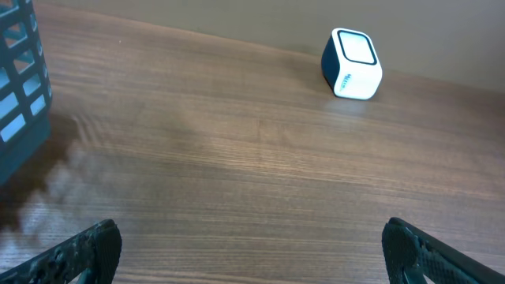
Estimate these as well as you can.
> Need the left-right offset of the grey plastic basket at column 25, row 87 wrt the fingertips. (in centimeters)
19.3 to the left
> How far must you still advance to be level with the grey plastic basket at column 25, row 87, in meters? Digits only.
0.143
